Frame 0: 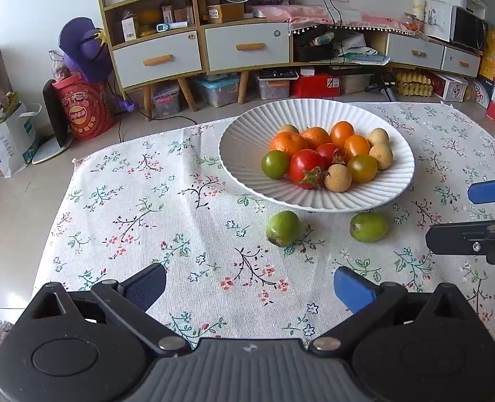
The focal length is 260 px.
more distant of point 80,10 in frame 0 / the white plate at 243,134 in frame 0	point 80,10 in frame 0
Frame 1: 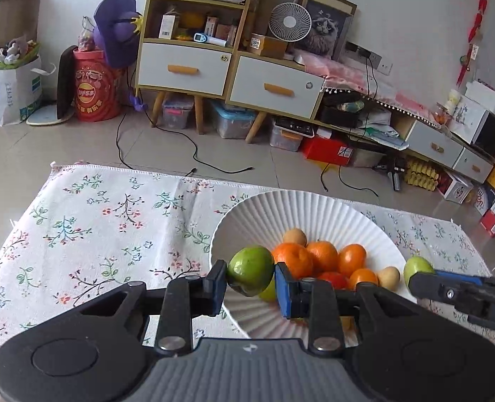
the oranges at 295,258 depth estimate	0.22 metres
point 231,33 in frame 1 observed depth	0.91 metres
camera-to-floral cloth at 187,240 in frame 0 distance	0.24 metres
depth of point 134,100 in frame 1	1.02 metres
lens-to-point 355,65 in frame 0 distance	1.09 metres
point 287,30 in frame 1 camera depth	0.94 metres
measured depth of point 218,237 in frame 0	0.24 metres
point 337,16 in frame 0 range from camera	0.93 metres
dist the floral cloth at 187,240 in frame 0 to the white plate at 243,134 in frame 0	0.14 metres
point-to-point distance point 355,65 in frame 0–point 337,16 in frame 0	0.26 metres
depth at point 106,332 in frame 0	0.06 metres
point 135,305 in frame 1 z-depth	0.08 metres
